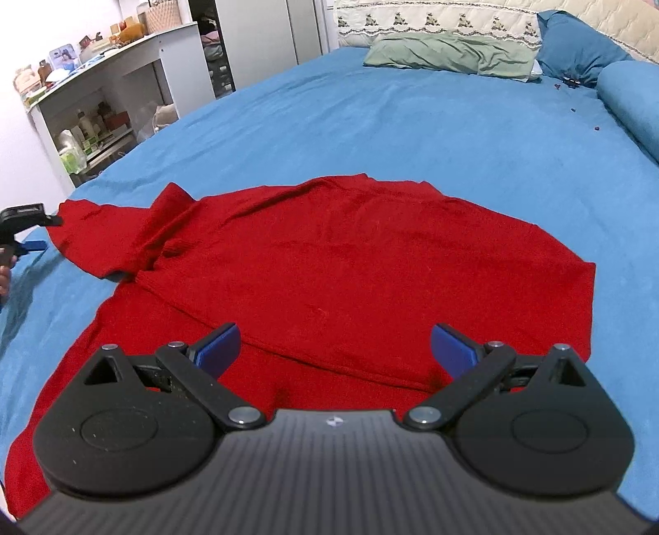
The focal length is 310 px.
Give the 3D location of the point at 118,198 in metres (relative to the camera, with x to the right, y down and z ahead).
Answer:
(-0.370, -0.094, 0.426)

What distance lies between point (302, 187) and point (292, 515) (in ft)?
1.10

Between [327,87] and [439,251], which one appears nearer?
[439,251]

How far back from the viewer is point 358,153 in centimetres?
42.4

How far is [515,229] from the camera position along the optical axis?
262 millimetres

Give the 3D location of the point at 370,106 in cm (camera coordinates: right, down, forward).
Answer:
(6.9, -30.5, 58.9)

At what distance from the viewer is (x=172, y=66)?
0.77 metres

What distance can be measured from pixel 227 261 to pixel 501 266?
24.2 centimetres

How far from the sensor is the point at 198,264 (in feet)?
0.91

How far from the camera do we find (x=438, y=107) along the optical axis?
1.847 feet

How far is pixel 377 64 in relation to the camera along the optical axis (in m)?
0.94

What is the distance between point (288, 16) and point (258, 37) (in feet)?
0.91

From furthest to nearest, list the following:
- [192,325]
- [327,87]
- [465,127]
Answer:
1. [327,87]
2. [465,127]
3. [192,325]

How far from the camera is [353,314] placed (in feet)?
0.71

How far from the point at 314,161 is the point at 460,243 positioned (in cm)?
24.1

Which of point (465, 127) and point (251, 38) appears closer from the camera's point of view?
point (465, 127)

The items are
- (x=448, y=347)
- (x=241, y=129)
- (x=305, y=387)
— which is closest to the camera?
(x=448, y=347)

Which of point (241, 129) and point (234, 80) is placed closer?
point (241, 129)

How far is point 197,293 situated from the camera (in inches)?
9.80

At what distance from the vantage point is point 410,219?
29.1 cm

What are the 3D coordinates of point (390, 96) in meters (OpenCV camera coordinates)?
(0.125, -0.365, 0.644)

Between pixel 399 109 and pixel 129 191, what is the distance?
52.8 cm

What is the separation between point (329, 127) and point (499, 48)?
0.78 m
